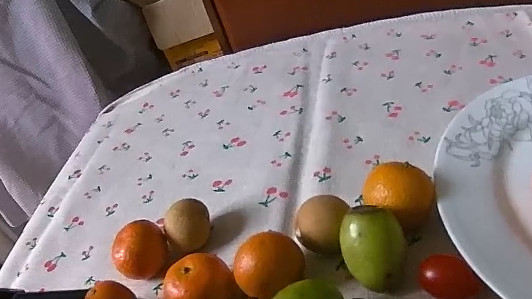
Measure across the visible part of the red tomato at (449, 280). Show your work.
Real size ≈ 1.9 cm
Opposite edges: (432, 296), (468, 264)
Apparent size = √((468 - 432)² + (296 - 264)²) = 48 px
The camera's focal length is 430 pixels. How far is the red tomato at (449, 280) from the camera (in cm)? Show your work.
Distance from the camera = focal length · real size / apparent size = 430 · 1.9 / 48 = 17.0 cm
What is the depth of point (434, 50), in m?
0.323
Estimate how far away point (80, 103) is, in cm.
53.8
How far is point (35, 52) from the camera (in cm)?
48.5
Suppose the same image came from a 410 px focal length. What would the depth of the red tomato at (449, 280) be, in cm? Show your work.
Distance from the camera = focal length · real size / apparent size = 410 · 1.9 / 48 = 16.2 cm
